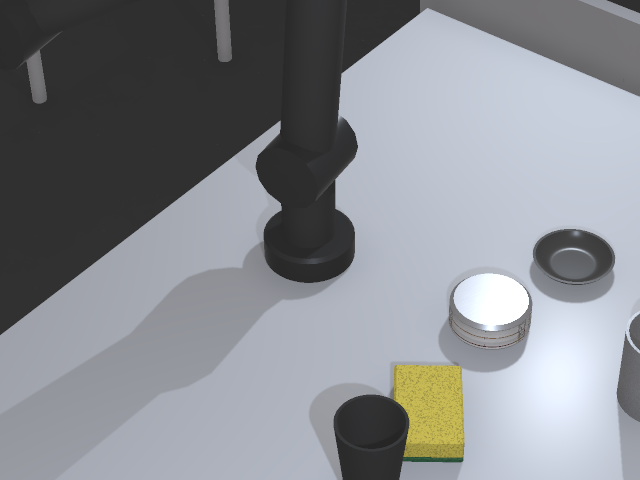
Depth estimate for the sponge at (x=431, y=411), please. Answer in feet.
5.3
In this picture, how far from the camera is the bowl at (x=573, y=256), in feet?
5.9
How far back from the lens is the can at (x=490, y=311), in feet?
5.6
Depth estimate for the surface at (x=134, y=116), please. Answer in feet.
10.6
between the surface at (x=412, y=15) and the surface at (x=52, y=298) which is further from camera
surface at (x=412, y=15)
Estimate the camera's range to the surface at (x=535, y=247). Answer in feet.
5.9
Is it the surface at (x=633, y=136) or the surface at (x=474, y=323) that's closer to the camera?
surface at (x=474, y=323)
